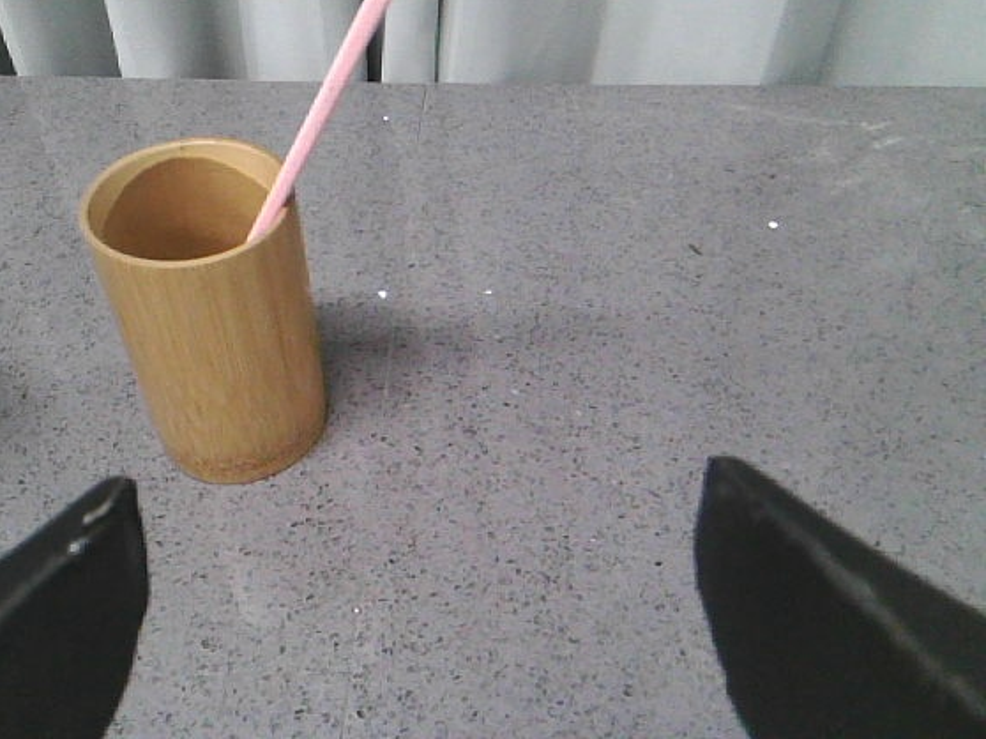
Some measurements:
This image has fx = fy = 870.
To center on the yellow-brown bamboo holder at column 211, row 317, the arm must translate left.
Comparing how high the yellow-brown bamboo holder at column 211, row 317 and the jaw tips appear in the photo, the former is higher.
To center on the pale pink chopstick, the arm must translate left.
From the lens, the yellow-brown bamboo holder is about 0.312 m away.
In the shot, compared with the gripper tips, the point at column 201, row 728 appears lower.
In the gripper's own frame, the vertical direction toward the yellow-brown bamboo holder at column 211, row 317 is down.
